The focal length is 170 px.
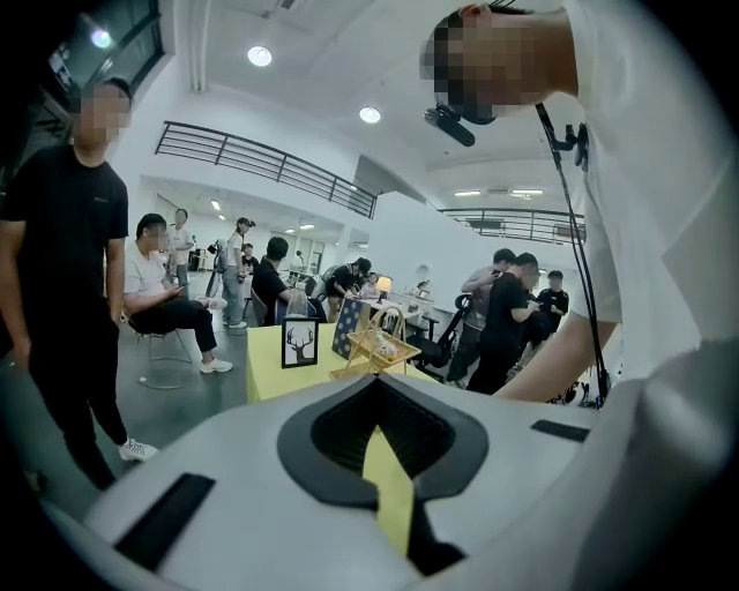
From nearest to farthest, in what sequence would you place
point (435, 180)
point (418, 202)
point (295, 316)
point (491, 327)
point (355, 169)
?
point (295, 316)
point (491, 327)
point (418, 202)
point (355, 169)
point (435, 180)

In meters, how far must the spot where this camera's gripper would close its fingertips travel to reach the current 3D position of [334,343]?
0.801

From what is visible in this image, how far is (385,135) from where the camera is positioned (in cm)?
427.7

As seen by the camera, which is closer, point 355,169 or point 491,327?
point 491,327

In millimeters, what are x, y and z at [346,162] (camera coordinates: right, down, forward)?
(-734, -3845, 4421)

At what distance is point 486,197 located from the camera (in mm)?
6080

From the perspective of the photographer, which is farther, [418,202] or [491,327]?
[418,202]

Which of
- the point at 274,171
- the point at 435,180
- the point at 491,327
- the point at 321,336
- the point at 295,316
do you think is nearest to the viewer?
the point at 295,316

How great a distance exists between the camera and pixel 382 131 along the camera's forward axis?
410.6 cm

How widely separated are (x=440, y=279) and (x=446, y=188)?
215.05 inches

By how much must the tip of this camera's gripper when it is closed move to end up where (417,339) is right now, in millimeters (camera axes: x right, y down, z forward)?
(517, 496, 1835)

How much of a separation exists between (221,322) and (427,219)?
183.80 inches

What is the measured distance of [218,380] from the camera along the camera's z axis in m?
1.233

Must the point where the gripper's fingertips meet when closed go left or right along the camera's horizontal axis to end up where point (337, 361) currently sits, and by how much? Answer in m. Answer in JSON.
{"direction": "left", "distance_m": 0.165}

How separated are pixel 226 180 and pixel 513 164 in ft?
25.154

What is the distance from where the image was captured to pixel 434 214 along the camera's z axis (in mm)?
3786

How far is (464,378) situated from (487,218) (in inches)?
192.04

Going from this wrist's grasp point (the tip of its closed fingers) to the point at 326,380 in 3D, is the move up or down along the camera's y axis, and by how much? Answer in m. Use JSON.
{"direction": "down", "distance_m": 0.284}

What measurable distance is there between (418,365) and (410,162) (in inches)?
260.91

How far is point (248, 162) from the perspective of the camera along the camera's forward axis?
283.0cm

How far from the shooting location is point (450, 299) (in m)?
3.454

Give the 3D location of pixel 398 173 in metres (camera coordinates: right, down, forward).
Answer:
(0.957, -4.228, 5.473)

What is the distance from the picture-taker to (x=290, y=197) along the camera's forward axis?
11.686ft

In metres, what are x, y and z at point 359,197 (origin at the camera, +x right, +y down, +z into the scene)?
(-0.396, -3.068, 5.245)

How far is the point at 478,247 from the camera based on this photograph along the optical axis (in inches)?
126.38

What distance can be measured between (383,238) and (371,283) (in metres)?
1.723

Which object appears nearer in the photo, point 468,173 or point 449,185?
point 468,173
